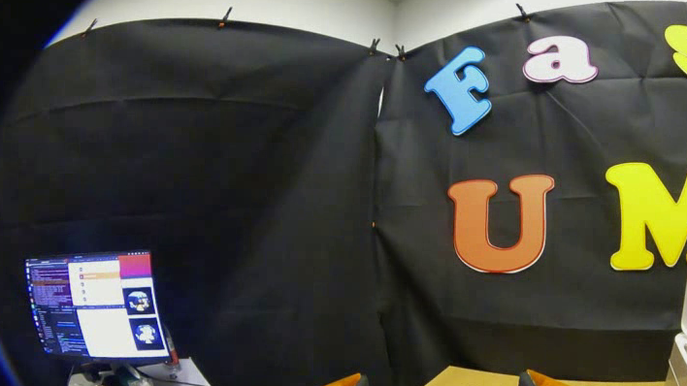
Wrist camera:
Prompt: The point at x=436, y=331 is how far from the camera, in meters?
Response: Around 0.816 m.

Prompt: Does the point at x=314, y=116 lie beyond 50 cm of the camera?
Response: Yep.

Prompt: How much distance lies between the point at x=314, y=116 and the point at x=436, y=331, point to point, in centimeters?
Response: Around 82.0 cm.

